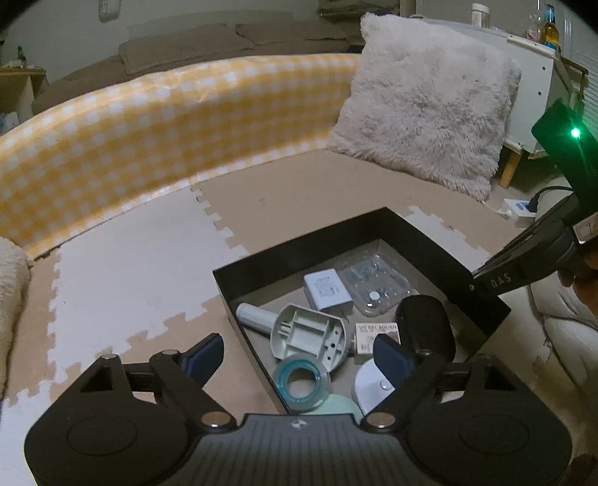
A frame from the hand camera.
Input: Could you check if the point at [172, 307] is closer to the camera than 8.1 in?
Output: No.
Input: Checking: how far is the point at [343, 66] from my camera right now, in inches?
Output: Roughly 18 in from the viewpoint.
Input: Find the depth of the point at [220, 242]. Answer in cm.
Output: The depth is 36 cm.
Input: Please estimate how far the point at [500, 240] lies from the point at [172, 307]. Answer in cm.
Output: Straight line: 48 cm.
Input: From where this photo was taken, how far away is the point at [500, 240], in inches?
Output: 14 in from the camera.
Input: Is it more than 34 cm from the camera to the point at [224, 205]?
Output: Yes.
